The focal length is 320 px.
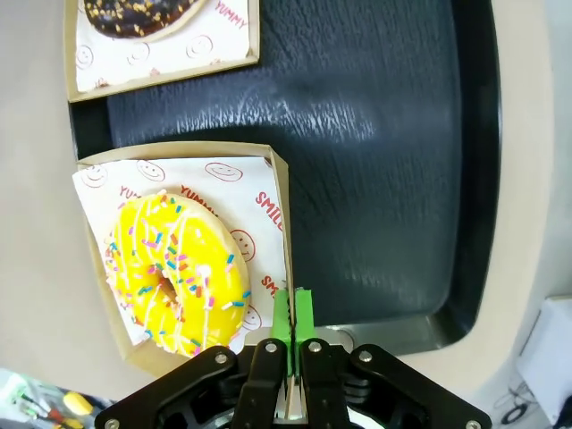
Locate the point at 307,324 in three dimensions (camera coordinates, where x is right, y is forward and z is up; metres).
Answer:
(0.008, 0.118, -0.039)

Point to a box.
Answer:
(281, 192)

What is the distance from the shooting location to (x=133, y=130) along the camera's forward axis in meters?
0.206

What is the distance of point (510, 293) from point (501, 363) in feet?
0.324

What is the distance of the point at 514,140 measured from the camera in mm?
202

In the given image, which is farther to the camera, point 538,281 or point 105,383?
point 538,281

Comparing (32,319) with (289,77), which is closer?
(289,77)

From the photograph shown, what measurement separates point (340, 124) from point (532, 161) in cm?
16.6

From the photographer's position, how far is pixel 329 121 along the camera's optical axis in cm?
20.1

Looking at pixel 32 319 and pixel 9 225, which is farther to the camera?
pixel 32 319

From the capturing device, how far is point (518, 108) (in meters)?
0.194

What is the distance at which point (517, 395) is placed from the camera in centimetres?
154.9

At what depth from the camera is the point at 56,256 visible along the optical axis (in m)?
0.251

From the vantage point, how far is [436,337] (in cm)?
23.8

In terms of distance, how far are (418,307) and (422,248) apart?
0.055 metres

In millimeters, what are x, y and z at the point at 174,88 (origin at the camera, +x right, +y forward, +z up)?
(-75, 195, 89)

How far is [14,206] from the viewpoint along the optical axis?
0.235 m
